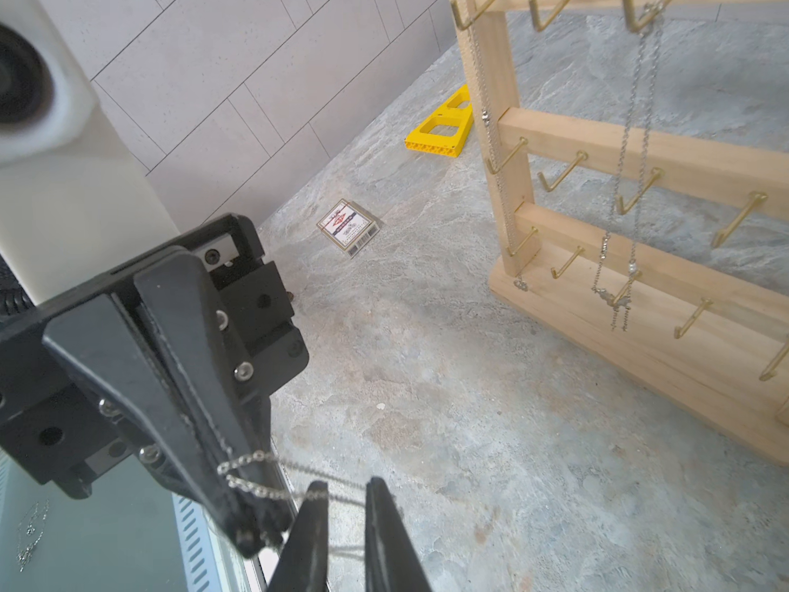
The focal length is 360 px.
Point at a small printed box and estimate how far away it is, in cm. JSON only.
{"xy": [347, 225], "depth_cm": 54.2}
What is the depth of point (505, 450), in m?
0.320
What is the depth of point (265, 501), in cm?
7.6
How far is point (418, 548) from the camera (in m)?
0.314
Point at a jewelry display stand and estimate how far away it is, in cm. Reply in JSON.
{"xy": [708, 363], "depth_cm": 27.5}
